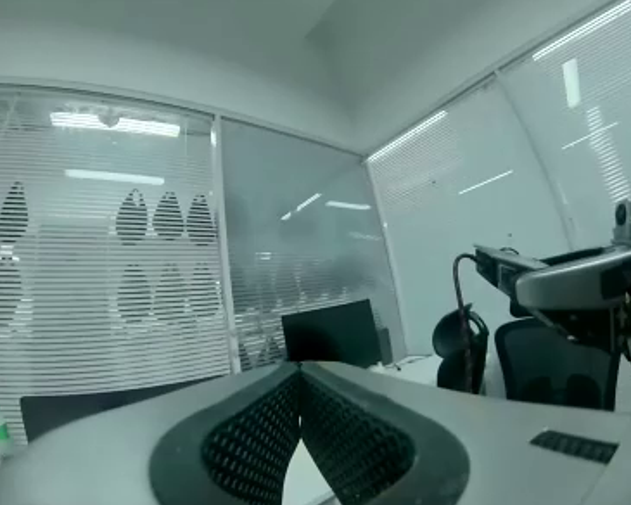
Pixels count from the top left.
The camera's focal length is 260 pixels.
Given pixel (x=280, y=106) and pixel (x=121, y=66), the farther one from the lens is pixel (x=280, y=106).
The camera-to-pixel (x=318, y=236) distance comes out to 1.57 m.
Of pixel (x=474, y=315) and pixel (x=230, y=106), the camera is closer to pixel (x=474, y=315).
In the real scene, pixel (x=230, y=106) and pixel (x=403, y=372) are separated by 1.85 m, point to point.
